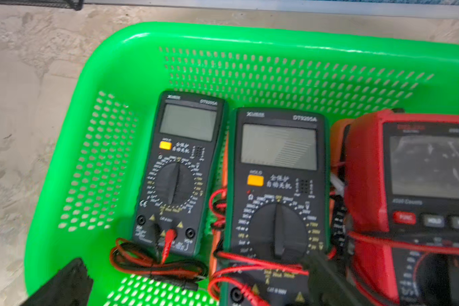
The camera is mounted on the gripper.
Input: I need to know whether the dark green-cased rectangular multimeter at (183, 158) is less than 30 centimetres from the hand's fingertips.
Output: Yes.
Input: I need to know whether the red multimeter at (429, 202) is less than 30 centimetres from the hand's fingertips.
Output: Yes.
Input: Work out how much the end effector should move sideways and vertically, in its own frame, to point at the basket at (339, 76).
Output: 13.2 centimetres right / 4.6 centimetres up.
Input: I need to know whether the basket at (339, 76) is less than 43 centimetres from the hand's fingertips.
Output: Yes.
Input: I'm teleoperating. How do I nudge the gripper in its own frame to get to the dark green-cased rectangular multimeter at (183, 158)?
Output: 1.6 centimetres left / 4.0 centimetres down / 15.9 centimetres forward.
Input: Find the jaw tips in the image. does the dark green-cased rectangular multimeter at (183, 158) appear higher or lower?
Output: Higher.
